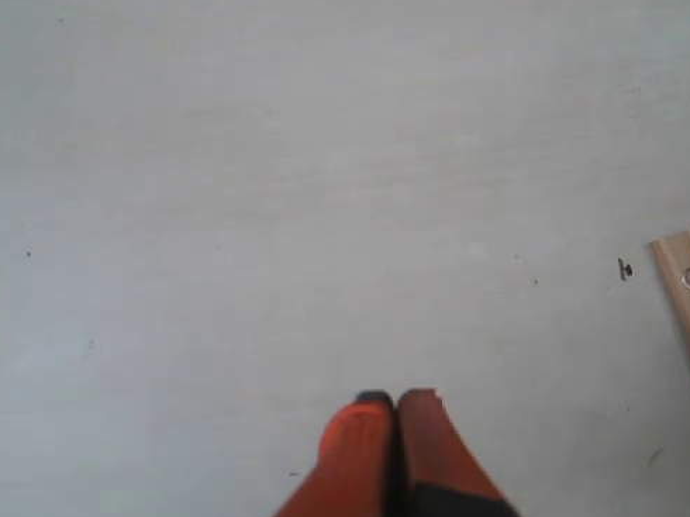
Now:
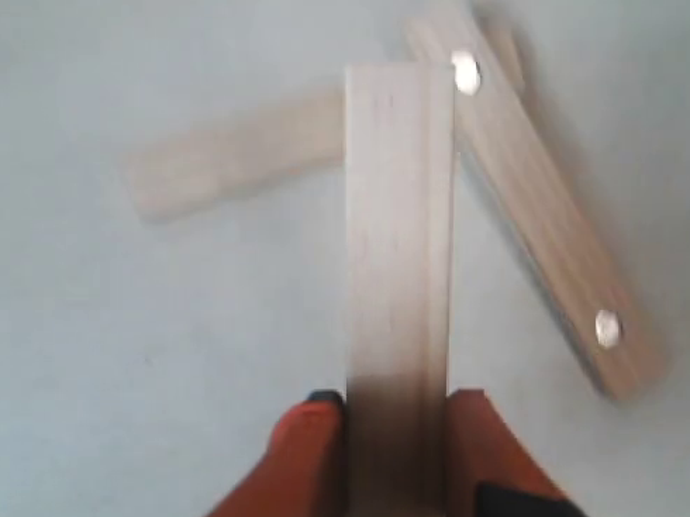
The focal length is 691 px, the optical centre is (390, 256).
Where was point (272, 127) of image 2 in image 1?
out of view
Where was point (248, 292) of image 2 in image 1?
out of view
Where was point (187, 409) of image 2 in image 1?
out of view
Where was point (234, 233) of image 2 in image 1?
out of view
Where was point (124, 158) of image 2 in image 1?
out of view
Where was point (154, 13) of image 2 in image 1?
out of view
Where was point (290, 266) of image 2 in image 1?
out of view
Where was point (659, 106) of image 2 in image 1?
out of view
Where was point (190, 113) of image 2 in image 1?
out of view
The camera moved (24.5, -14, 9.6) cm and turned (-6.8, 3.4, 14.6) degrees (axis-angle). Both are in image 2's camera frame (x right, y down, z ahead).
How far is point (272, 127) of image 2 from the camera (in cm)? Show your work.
Same point in image 1: out of view, so can't triangulate
Depth ≈ 17.9 cm
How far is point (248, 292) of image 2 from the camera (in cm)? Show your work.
Same point in image 1: out of view, so can't triangulate
Depth ≈ 18.0 cm
